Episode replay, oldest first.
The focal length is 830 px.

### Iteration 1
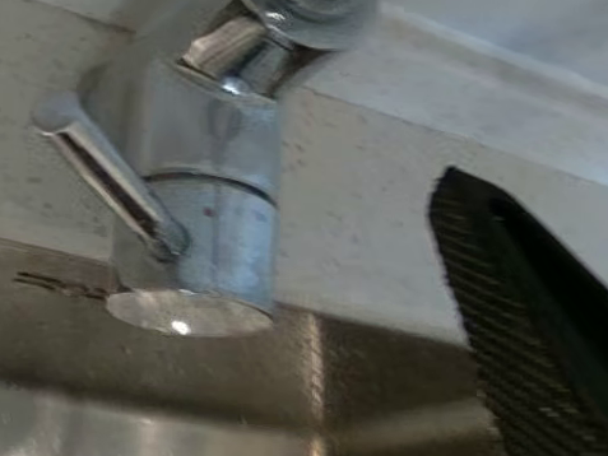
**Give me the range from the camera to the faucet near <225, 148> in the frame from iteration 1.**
21.8 centimetres

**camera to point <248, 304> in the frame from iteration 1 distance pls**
21.6 centimetres


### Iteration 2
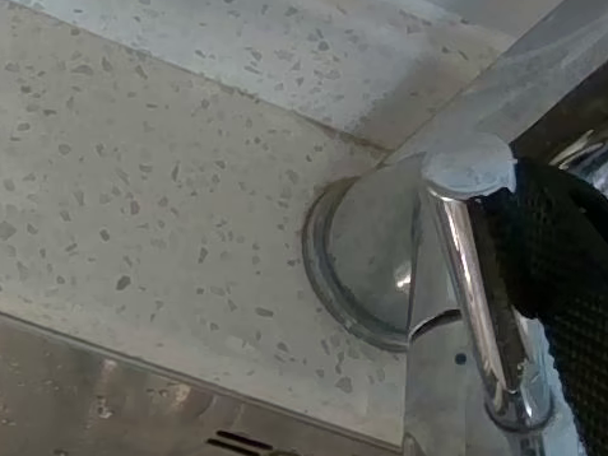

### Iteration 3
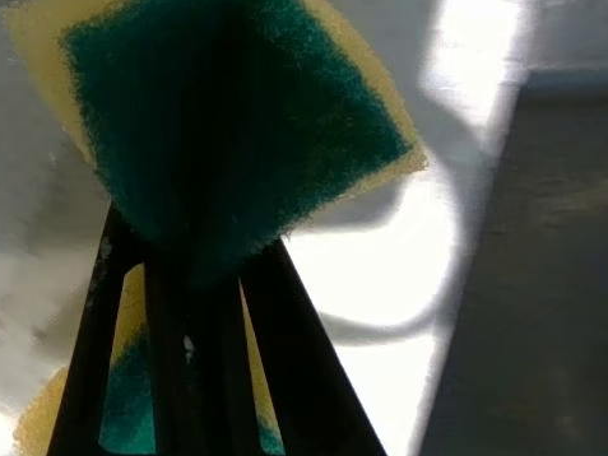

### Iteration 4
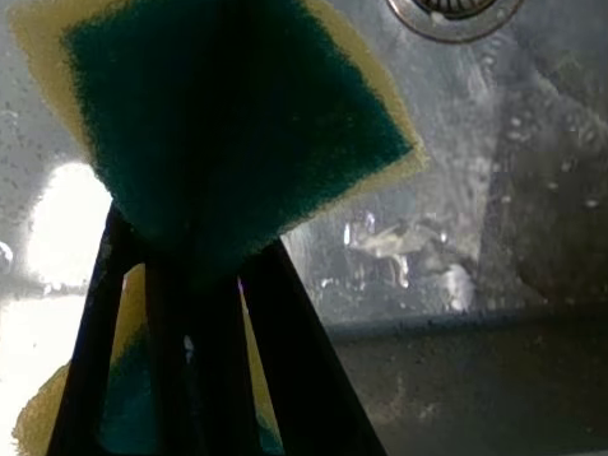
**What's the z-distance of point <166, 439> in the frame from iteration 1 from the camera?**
52.0 centimetres


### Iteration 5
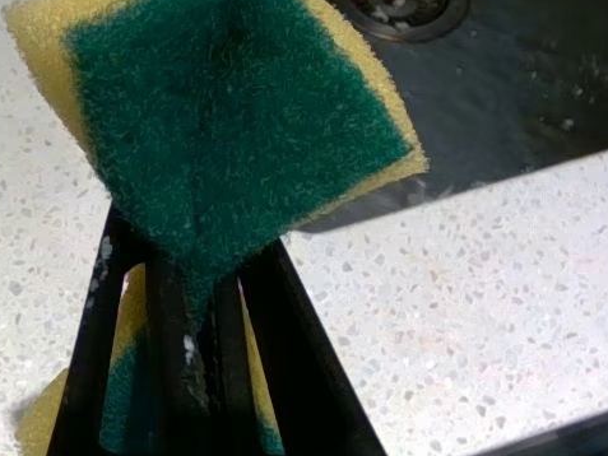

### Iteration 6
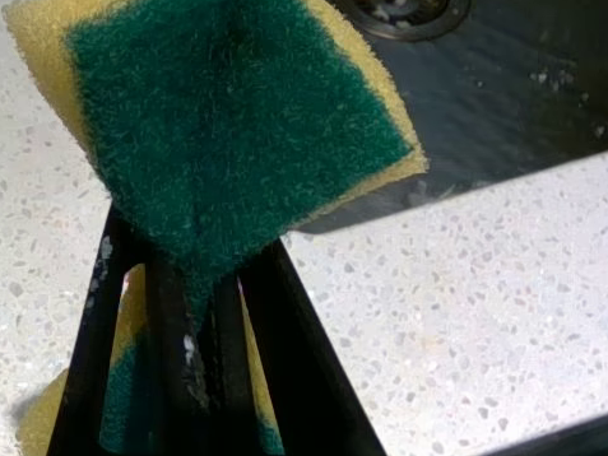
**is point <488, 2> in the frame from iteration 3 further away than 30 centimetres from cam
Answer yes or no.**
No

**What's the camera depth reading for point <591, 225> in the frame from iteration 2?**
10.9 centimetres

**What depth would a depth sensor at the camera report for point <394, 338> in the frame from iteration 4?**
64.7 centimetres

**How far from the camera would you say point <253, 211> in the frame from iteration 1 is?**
22.0 centimetres

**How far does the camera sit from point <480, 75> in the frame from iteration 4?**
67.7 centimetres

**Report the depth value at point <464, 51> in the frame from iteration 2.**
26.4 centimetres

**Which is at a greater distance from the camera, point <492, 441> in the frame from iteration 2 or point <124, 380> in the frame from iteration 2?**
Point <124, 380> in the frame from iteration 2

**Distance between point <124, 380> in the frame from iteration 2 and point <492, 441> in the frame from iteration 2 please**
9.9 centimetres

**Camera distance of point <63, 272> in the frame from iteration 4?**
35.8 centimetres

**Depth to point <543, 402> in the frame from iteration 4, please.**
53.6 centimetres

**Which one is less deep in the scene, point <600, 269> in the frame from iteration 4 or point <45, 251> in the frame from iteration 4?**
Point <45, 251> in the frame from iteration 4

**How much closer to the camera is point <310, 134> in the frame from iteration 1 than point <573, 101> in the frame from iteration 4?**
35.2 centimetres

